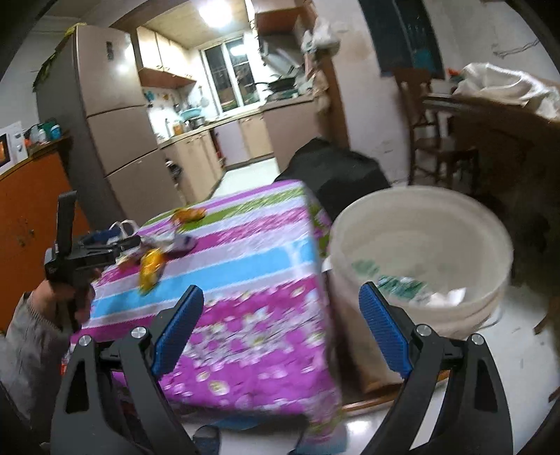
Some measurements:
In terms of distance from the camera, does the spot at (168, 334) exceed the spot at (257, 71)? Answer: no
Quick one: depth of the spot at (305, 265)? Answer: 12.6 inches
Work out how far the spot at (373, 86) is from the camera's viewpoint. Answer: 46.7 inches
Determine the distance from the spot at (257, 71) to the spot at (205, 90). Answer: 36.3 inches
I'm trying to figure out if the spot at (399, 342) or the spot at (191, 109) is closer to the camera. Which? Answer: the spot at (399, 342)
